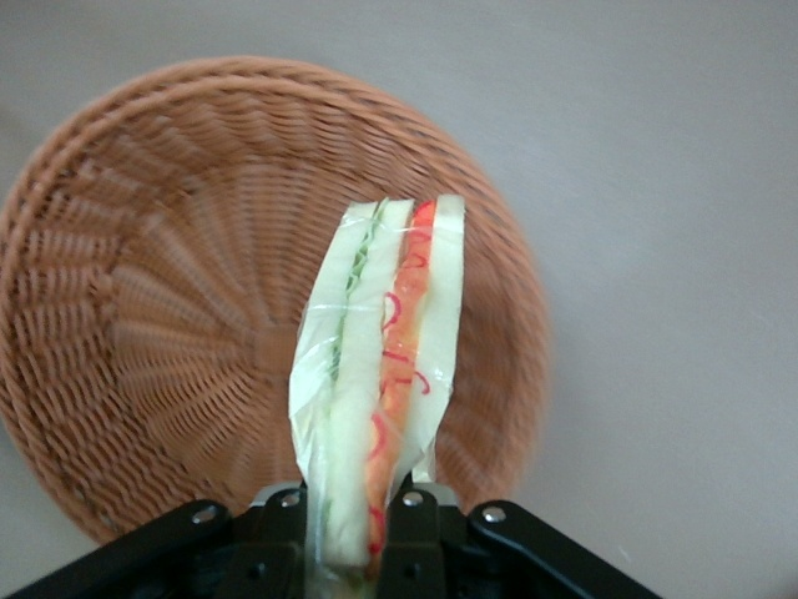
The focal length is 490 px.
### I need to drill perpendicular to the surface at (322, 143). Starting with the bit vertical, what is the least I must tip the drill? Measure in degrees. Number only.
56

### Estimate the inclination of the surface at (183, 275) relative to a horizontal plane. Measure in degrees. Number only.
3

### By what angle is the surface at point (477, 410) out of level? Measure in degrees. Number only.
56

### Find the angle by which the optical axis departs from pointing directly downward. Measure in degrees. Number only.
12

